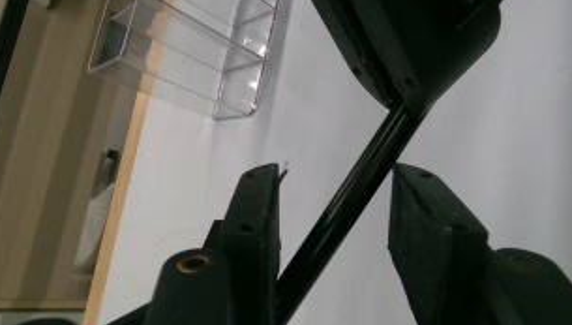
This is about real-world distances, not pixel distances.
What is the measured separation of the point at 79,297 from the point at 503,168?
1532 millimetres

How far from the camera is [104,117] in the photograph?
57.02 inches

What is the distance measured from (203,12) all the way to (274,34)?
60 millimetres

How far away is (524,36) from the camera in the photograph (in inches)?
6.82

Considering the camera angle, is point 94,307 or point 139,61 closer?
point 139,61

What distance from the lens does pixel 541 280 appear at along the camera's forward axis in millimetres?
61

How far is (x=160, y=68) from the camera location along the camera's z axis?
0.252 m

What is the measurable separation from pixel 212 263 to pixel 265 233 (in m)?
0.012

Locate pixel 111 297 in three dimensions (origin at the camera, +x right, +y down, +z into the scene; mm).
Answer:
(-172, 133, 400)

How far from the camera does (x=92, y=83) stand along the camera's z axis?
142.3 cm

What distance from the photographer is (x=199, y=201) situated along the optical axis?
0.327 meters

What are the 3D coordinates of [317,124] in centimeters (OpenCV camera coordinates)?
(2.0, -2.3, 25.2)

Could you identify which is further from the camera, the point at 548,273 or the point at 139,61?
the point at 139,61

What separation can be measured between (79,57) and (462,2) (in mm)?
1538

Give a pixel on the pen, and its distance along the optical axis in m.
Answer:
(347,203), 0.093 m

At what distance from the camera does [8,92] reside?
1.263m

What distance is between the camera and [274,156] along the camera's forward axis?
27.4 centimetres

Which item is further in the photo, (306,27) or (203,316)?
(306,27)
